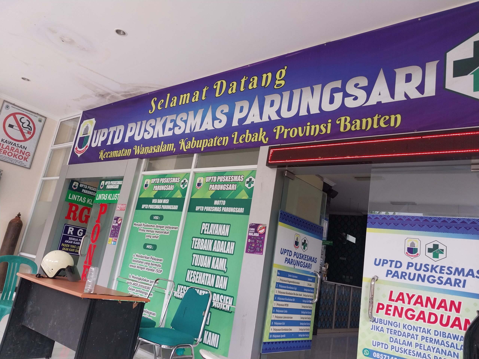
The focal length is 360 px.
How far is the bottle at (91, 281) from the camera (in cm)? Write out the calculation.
Opposite edges: (94, 266), (88, 293)
Real size ≈ 22.1 cm
Apparent size = √((94 − 88)² + (293 − 266)²) = 28 px
Distance from the camera = focal length × real size ÷ apparent size = 360 × 22.1 ÷ 28 = 284.1 cm
